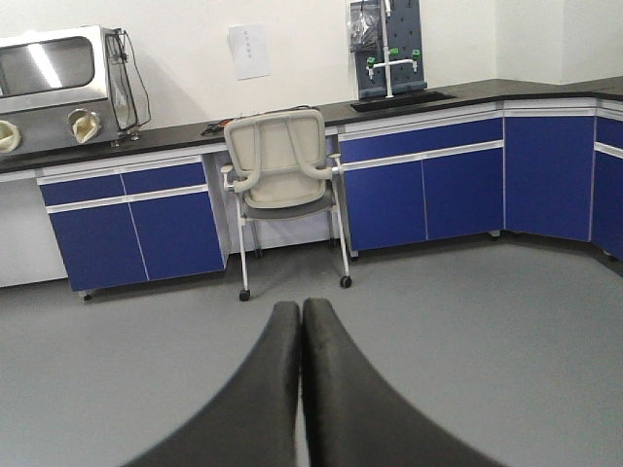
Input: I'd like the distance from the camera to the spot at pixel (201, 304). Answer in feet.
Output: about 7.5 feet
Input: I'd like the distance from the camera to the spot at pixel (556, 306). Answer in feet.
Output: about 6.1 feet
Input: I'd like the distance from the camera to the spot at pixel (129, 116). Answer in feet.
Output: about 8.4 feet
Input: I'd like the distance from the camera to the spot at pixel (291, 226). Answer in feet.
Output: about 9.0 feet
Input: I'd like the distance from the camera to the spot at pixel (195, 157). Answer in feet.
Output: about 7.4 feet
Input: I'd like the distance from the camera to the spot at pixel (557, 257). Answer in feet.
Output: about 7.3 feet
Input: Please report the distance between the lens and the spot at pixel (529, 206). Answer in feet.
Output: about 7.6 feet
